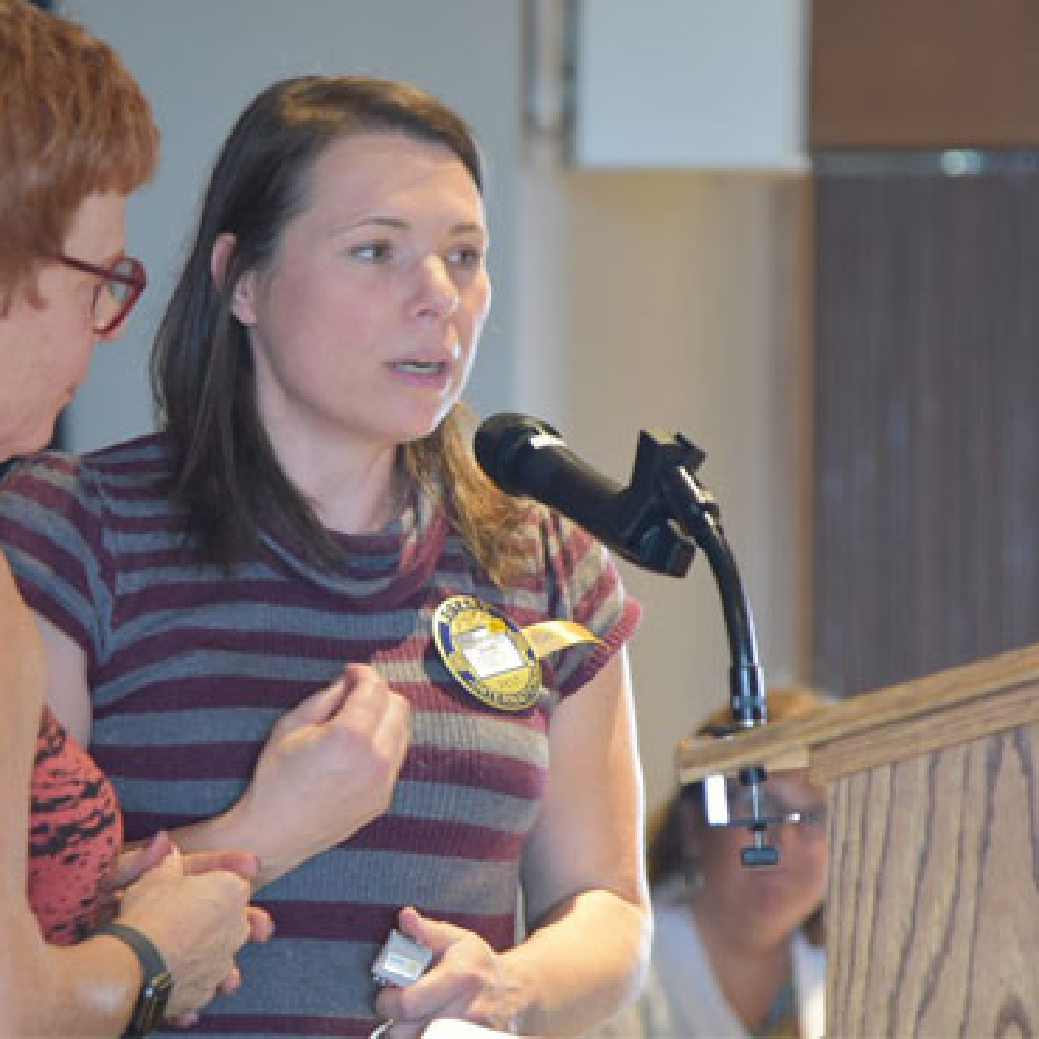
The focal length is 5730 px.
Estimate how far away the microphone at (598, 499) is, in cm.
317.4
